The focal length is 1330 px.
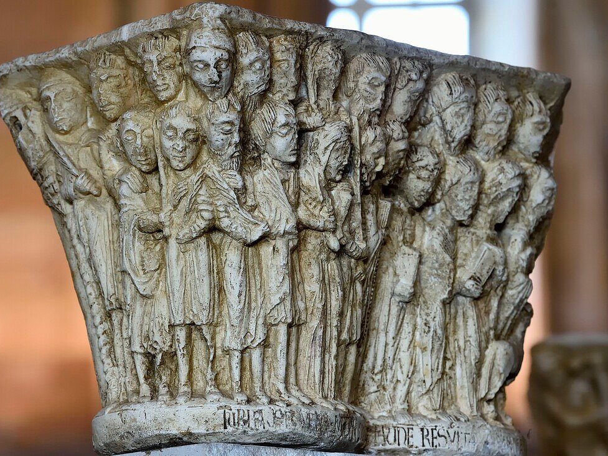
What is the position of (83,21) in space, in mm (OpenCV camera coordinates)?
(-1010, -944, 6092)

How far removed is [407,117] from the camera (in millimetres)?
3784

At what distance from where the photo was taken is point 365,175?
3644mm

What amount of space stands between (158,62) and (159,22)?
105 millimetres

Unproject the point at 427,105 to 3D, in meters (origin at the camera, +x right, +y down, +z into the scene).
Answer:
(0.36, -0.36, 3.87)

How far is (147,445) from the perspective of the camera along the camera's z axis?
11.4ft

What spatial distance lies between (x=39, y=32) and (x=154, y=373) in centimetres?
288

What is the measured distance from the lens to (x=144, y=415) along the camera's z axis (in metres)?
3.46

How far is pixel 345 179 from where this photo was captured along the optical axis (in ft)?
11.8

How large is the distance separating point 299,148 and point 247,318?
18.7 inches

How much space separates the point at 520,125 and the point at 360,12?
9.34ft

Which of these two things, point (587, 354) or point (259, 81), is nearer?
point (259, 81)

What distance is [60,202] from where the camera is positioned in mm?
3801

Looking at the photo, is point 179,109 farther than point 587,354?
No

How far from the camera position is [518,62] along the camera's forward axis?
635 cm

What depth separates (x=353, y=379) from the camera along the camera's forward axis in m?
3.70

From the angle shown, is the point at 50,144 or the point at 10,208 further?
the point at 10,208

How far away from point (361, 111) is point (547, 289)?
2.77 m

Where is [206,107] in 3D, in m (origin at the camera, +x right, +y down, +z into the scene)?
(-0.25, -0.31, 3.45)

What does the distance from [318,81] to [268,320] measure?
0.67 meters

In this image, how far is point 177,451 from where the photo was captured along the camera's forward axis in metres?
3.39
